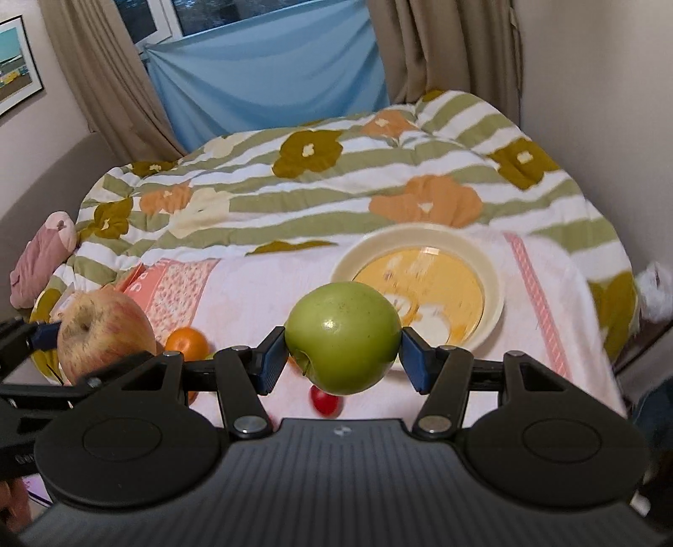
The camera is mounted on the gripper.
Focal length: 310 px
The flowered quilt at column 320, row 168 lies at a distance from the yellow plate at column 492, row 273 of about 71.4 centimeters.
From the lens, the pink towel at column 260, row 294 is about 41.7 centimeters away.
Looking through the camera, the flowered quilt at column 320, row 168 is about 93.3 centimeters away.
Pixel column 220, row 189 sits 101.5 centimeters from the camera.
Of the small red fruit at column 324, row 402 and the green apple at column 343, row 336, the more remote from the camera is the small red fruit.
